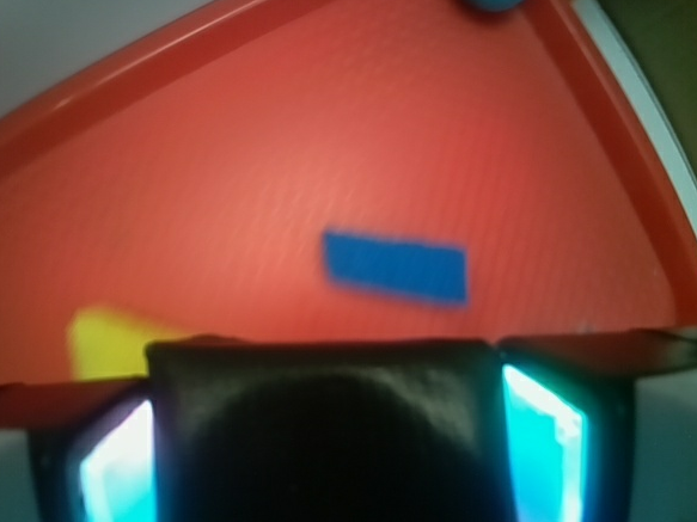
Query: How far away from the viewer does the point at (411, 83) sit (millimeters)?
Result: approx. 206 mm
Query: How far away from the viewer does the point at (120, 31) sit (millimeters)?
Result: approx. 175 mm
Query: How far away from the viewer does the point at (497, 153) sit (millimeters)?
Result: approx. 213 mm
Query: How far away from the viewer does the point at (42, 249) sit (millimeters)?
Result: approx. 181 mm
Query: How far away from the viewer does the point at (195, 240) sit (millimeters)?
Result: approx. 191 mm
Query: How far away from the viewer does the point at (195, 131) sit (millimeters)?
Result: approx. 191 mm
